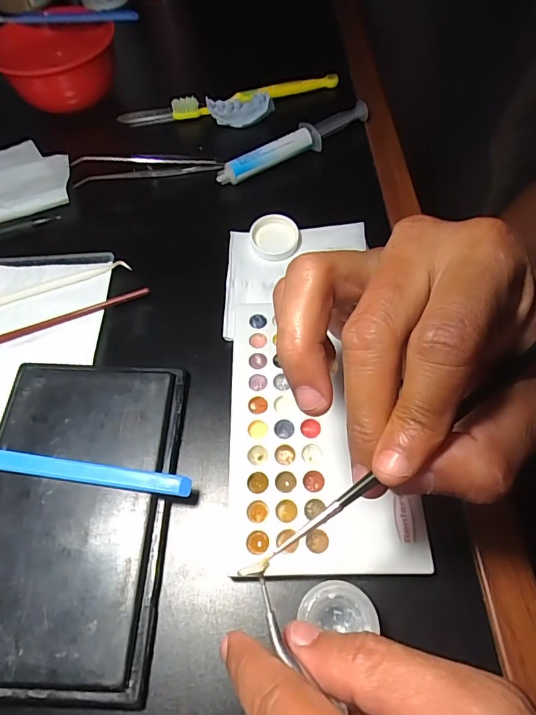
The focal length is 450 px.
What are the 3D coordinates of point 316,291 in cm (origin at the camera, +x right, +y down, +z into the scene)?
(1.6, -2.2, 14.9)

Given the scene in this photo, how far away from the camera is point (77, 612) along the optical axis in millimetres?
191

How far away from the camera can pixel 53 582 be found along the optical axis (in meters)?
0.196

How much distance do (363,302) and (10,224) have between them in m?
0.297

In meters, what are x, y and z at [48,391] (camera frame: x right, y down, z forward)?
(-0.119, 0.019, 0.243)

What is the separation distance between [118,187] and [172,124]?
0.303ft

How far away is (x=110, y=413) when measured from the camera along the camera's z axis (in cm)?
23.8

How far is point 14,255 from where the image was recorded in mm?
321

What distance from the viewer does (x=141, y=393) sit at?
0.797 ft

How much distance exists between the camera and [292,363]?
147mm

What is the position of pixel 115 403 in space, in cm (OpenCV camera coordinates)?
(-8.2, 2.5, 24.0)

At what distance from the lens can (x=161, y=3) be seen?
0.541 meters

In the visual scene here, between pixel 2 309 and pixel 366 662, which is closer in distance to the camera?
pixel 366 662

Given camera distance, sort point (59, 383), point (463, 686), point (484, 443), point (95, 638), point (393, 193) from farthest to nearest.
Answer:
1. point (393, 193)
2. point (59, 383)
3. point (95, 638)
4. point (484, 443)
5. point (463, 686)

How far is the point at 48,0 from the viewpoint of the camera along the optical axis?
54.5 cm

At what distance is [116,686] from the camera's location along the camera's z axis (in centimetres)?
18.0

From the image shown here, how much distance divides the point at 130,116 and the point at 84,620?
39.3 centimetres

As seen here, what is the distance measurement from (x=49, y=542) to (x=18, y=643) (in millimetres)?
39

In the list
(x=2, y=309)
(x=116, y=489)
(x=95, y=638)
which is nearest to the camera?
(x=95, y=638)

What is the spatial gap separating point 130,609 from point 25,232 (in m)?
0.272

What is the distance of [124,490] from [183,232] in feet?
0.735

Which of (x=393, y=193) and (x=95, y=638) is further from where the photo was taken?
(x=393, y=193)
